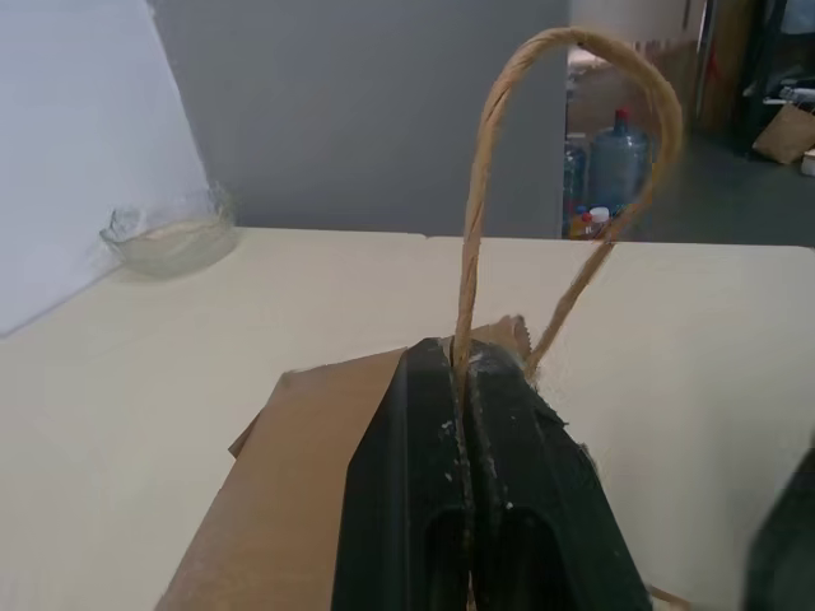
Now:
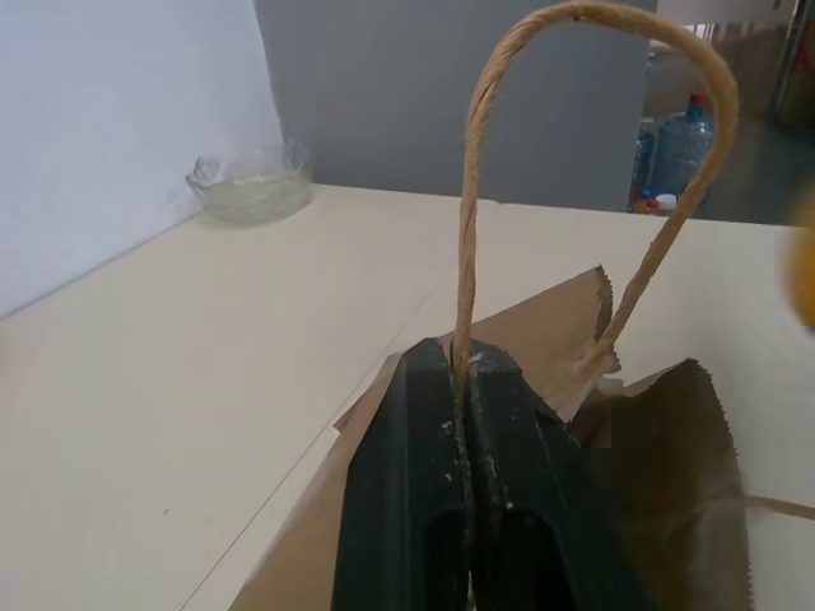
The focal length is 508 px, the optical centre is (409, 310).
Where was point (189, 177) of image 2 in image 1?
[104, 232]
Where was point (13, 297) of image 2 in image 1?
out of view
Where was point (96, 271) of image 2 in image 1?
[0, 342]
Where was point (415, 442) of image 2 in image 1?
on the gripper
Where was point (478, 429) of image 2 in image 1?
on the gripper
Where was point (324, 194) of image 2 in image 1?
[250, 237]
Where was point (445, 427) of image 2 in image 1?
on the gripper
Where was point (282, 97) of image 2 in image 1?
[201, 141]
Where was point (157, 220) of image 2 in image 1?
[70, 280]
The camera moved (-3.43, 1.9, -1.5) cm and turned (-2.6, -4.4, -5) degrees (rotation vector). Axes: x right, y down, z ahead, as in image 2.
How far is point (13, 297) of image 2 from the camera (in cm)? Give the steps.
Match in image 1: out of view, so can't triangulate
Depth by eye ~ 55.6 cm
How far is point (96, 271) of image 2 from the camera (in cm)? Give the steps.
Match in image 1: (0, 342)
Lens distortion: too large to triangulate
Depth by eye ~ 61.7 cm
